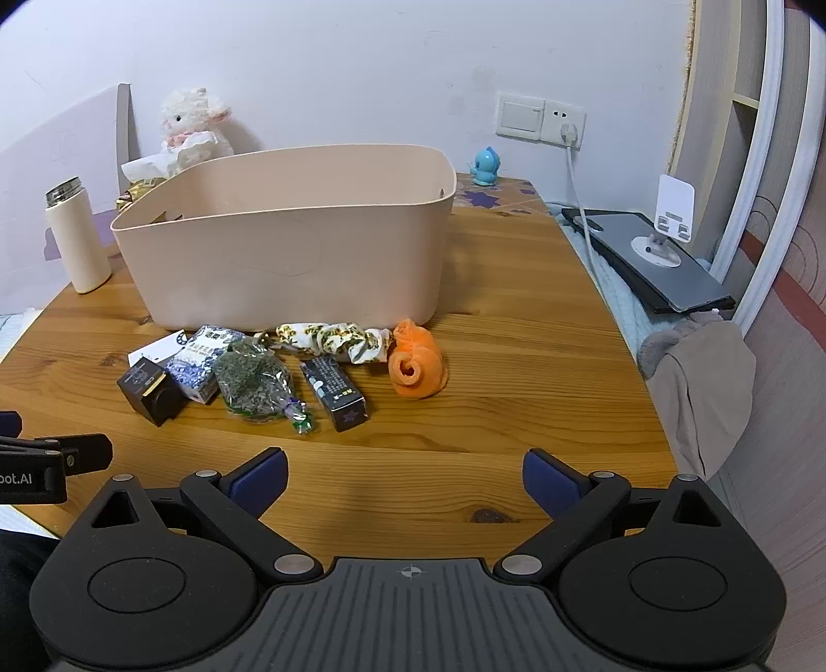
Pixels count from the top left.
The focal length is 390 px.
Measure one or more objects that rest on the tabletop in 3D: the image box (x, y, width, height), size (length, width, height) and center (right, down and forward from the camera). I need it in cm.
- small black box: [300, 355, 68, 77]; [5.2, 2.4, 2.4]; [-5.4, 3.9, 25.3] cm
- clear bag of herbs: [213, 337, 100, 97]; [8.5, 4.9, 3.1]; [-10.7, 3.6, 24.8] cm
- orange scrunchie: [388, 319, 60, 80]; [5.2, 3.9, 3.1]; [0.4, 2.0, 27.2] cm

